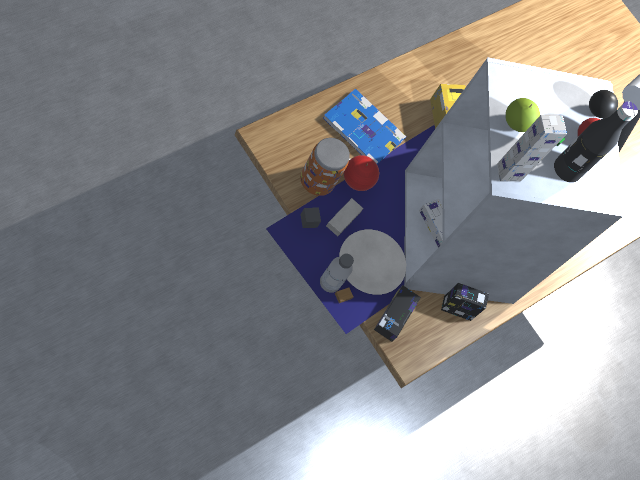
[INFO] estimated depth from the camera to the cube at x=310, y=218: 2.34 m
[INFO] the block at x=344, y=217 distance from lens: 2.38 m
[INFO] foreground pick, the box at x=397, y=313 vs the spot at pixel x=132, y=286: the box at x=397, y=313
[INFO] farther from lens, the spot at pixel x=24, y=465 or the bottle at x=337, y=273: the spot at pixel x=24, y=465
